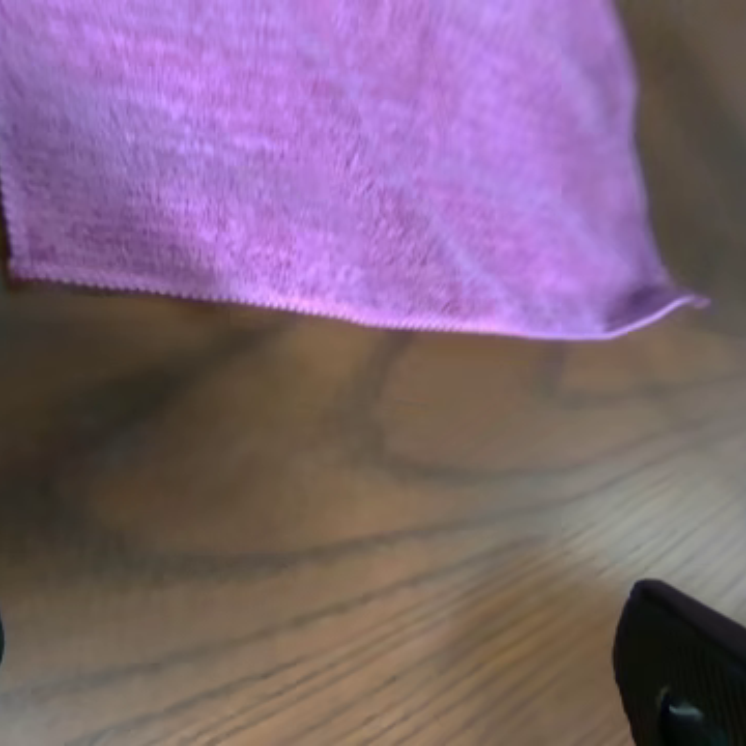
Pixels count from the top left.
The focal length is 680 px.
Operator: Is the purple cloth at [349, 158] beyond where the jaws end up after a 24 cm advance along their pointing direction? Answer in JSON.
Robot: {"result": false}
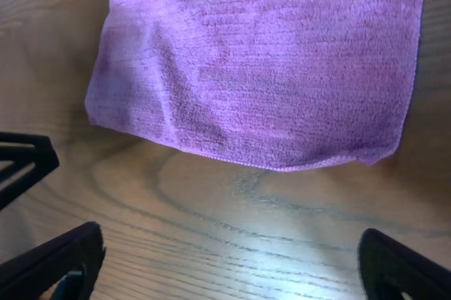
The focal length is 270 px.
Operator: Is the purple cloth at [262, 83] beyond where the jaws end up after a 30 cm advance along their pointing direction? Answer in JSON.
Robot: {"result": false}
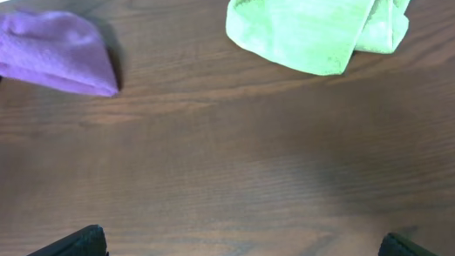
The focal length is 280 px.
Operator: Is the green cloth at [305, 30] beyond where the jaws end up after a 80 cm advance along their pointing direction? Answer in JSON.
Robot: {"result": false}
